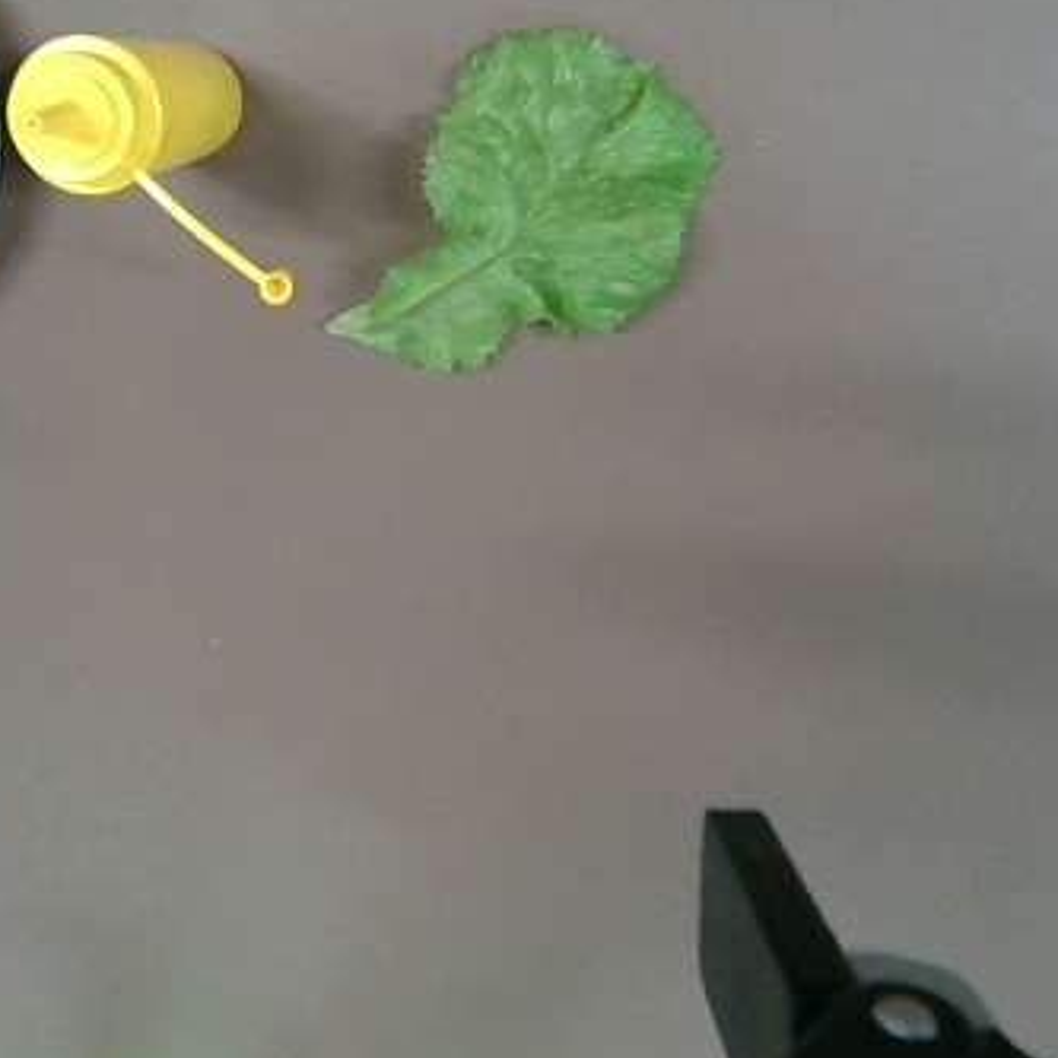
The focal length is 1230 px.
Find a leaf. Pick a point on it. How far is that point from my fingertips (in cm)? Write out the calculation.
Where the fingertips would meet: pixel (352, 837), depth: about 16.4 cm
Leaf: pixel (570, 163), depth: about 49.6 cm
Forward = object depth - fingertip depth = 49.6 - 16.4 = 33.2 cm
Right of the fingertips: about 6.6 cm
Down from the fingertips: about -15.1 cm
Distance = sqrt(forward^2 + right^2 + down^2) = sqrt(33.2^2 + 6.6^2 + (-15.1)^2) = 37.1 cm
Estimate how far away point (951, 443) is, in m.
0.532
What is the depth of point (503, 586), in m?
0.561
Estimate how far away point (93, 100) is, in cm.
35.9
